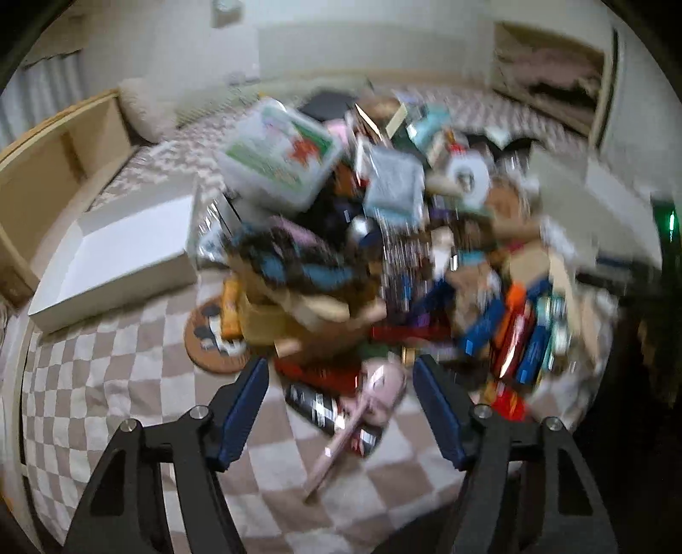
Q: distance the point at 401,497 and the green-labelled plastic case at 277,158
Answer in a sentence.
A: The straight-line distance between the point at 401,497 and the green-labelled plastic case at 277,158 is 11.6 in.
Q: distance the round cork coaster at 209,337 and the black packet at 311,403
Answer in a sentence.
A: The straight-line distance between the round cork coaster at 209,337 and the black packet at 311,403 is 4.6 in.
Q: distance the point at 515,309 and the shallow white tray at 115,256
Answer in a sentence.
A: The straight-line distance between the point at 515,309 and the shallow white tray at 115,256 is 21.9 in.
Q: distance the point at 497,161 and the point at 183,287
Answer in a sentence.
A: The straight-line distance between the point at 497,161 and the point at 183,287 is 23.1 in.
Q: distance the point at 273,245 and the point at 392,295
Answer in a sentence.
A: The straight-line distance between the point at 273,245 and the point at 392,295 is 4.2 in.
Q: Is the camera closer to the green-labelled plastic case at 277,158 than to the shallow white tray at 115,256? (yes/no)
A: Yes.
